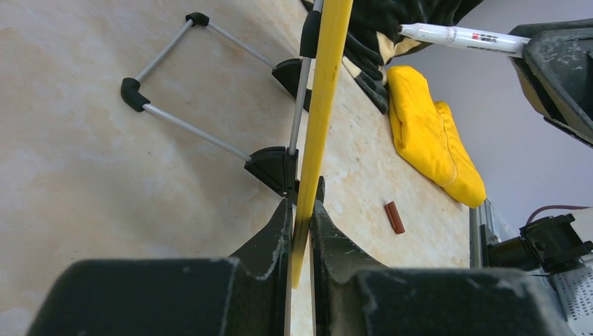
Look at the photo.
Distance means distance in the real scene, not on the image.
how far is it the spot at x=54, y=248 to the spot at x=77, y=50
Round it. Answer in a sentence.
Answer:
The spot at x=54, y=248 and the spot at x=77, y=50 sit about 5 inches from each other.
How far do you reckon the spot at x=497, y=103 is from the spot at x=30, y=122? Round it. Answer in a sentence.
Answer:
Measured in 3D, the distance from the spot at x=497, y=103 to the spot at x=30, y=122 is 34 inches.
How far is the spot at x=497, y=86 to the spot at x=147, y=235? Round it. Answer in a sentence.
Answer:
The spot at x=147, y=235 lies at a distance from the spot at x=497, y=86 of about 33 inches.
